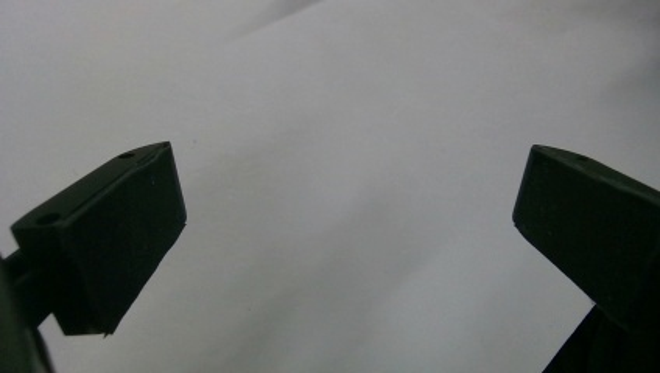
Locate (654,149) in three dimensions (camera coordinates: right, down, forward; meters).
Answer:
(0.210, -0.023, 0.215)

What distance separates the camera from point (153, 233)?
0.08 metres

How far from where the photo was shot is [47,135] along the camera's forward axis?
19.2 centimetres

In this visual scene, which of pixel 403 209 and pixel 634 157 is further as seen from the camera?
pixel 634 157

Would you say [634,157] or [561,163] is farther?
[634,157]

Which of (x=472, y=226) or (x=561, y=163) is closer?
(x=561, y=163)

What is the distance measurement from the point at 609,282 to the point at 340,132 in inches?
6.21

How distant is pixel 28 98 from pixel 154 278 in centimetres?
15.1

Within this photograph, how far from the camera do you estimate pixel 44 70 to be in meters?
0.22

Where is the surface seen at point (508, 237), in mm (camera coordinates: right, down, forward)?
(95, 27, 177)

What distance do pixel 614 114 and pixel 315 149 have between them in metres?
0.21

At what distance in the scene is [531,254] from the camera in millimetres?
174

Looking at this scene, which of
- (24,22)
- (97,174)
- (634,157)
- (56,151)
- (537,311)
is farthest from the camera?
(24,22)

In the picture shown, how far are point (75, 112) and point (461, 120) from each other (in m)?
0.24

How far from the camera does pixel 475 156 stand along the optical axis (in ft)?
0.67

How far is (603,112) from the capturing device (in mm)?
230

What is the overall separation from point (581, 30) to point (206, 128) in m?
0.31

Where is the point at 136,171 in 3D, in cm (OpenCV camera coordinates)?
(-4.2, -0.3, 7.2)

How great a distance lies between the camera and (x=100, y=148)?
19.0 centimetres

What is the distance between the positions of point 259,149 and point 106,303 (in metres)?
0.14

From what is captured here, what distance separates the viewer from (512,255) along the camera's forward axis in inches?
6.78

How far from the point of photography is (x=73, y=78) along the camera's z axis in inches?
8.52

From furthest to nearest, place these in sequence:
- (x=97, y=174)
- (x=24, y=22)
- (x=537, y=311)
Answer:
(x=24, y=22)
(x=537, y=311)
(x=97, y=174)
